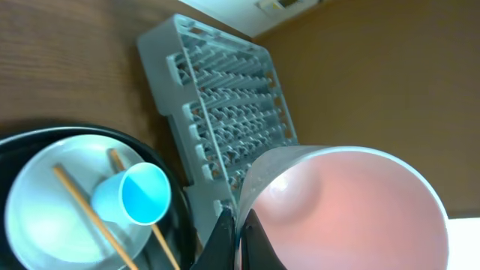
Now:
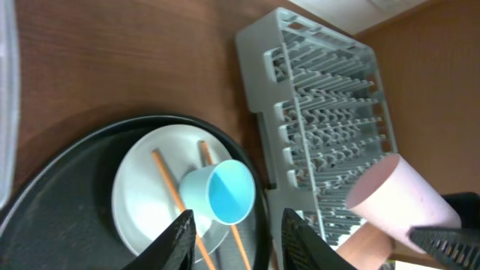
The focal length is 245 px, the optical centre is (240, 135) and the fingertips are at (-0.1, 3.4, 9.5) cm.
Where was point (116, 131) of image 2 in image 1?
[2, 151]
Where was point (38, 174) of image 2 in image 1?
out of view
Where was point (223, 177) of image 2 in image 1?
[136, 180]
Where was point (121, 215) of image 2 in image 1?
[18, 238]
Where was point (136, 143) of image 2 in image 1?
[31, 160]
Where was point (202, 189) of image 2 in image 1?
[115, 195]
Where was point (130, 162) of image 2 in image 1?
[26, 181]
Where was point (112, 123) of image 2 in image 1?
out of view
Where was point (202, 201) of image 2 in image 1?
[117, 207]
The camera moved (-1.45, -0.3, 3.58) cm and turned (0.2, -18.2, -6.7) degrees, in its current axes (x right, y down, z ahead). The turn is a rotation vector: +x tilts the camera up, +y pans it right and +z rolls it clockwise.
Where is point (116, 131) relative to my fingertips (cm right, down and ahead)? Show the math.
Match in image 1: (2, 151)
Lens distortion: small
With the camera's turn undone = (2, 151) rotated by (-0.2, 18.2, 6.7) degrees = (120, 130)
Parallax in x = 120 - 116 = 4 px, too small to triangulate
Depth ~ 29.8 cm
Right of the camera = (x - centre x) * depth / focal length = (116 - 240) * 29.8 / 245 = -15.1 cm
Down from the camera = (y - centre y) * depth / focal length = (131 - 135) * 29.8 / 245 = -0.5 cm
From the fingertips = (right, down, depth) - fingertips = (-15.1, -0.5, 29.8) - (-0.1, 3.4, 9.5) = (-15.0, -3.9, 20.3) cm
Would closing now pinch that exact spot? no
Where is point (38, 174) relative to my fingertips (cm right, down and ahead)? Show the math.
Match in image 1: out of view, so can't triangulate
Depth ~ 23.5 cm
Right of the camera ~ -19.7 cm
Down from the camera ~ 3.8 cm
From the fingertips = (right, down, depth) - fingertips = (-19.7, 3.8, 23.5) - (-0.1, 3.4, 9.5) = (-19.6, 0.4, 14.0) cm
Would closing now pinch that exact spot? no
